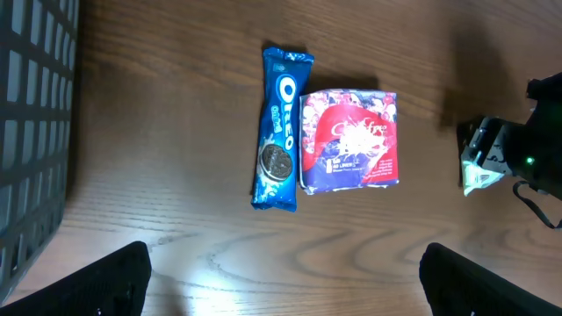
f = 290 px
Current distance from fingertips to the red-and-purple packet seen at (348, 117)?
About 0.267m

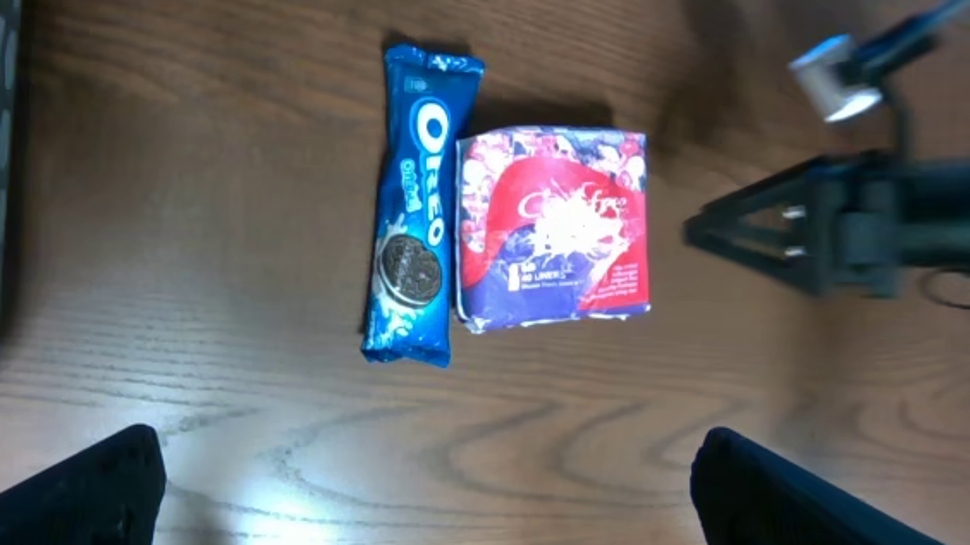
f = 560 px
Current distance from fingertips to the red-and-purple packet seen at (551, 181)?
About 0.267m

